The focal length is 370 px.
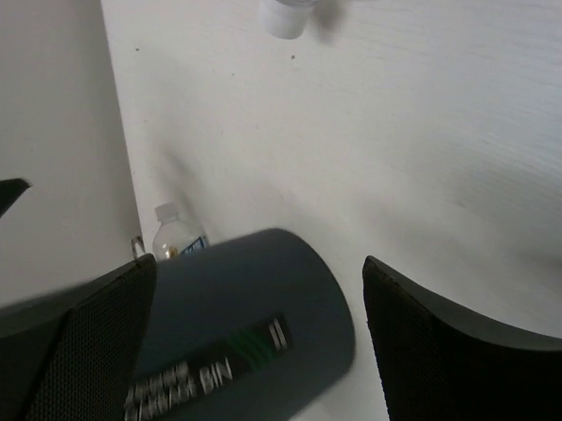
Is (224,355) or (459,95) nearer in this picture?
(459,95)

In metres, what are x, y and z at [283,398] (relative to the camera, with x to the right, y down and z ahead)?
(0.002, 0.134, 0.258)

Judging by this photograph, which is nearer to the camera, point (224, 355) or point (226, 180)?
point (224, 355)

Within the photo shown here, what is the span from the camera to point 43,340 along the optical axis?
0.08 m

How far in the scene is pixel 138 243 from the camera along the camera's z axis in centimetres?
91.5

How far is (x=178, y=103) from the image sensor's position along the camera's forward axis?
0.46 m

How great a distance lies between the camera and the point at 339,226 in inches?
10.96

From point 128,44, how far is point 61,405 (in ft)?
1.91

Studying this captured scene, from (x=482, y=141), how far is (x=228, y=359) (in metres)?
0.19

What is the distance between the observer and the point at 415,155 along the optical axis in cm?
20.8

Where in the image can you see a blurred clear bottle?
(286,13)

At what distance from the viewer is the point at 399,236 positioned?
23.4 centimetres

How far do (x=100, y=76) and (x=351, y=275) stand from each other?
0.67m

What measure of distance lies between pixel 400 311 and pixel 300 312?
0.584ft

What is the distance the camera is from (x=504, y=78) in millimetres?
162

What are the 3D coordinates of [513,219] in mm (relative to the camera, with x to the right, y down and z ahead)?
(109, 4, 175)

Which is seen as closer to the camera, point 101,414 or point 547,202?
point 101,414

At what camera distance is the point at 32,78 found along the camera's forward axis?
649 mm
